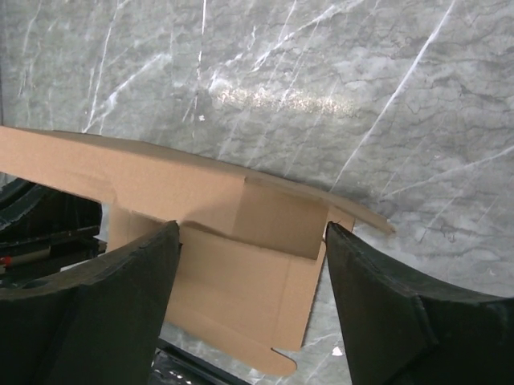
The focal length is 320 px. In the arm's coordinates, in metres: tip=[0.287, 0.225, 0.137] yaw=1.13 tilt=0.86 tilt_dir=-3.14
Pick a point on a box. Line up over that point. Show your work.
Box: pixel (252, 224)
Spot straight below the gripper: (251, 230)
Offset right in the picture ≈ 0.003 m
Offset up in the picture ≈ 0.004 m
Picture right, in the arm's axes = (cos(yaw), sin(yaw)) = (cos(1.13), sin(1.13)) = (0.427, 0.904)
Picture up, in the arm's axes = (-sin(yaw), cos(yaw)) = (-0.904, 0.427)
Move = offset right × picture right + offset up × picture up = 0.003 × (0.427, 0.904) + 0.004 × (-0.904, 0.427) = (-0.002, 0.004) m
Target = tip + move = (0.287, 0.225) + (-0.002, 0.004) = (0.285, 0.229) m
Length of the move = √((-0.002)² + 0.004²) = 0.004 m
Lined up already (within 0.02 m)? 0.004 < 0.02, so yes
